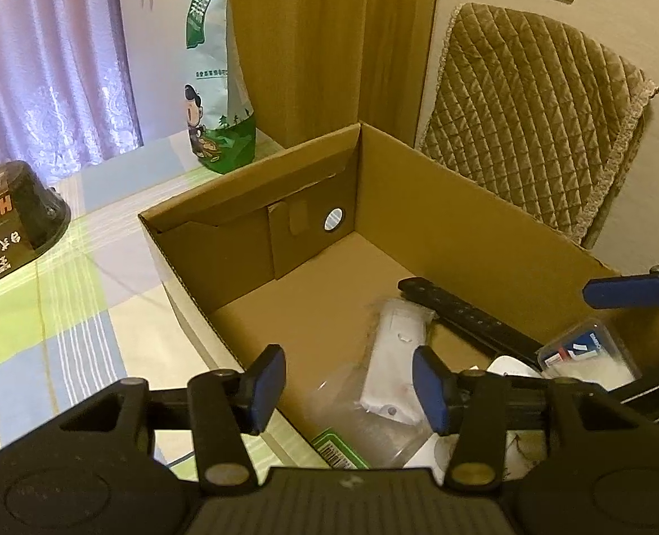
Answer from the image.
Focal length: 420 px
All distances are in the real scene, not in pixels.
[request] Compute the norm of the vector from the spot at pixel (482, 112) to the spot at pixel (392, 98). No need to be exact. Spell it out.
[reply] Twenty-three centimetres
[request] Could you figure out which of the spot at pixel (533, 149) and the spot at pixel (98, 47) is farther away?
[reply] The spot at pixel (98, 47)
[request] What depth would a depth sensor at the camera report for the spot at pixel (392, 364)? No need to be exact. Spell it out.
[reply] Twenty-seven centimetres
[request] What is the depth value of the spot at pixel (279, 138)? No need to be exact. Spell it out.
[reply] Seventy-five centimetres
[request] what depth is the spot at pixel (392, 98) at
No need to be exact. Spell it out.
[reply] Eighty-seven centimetres
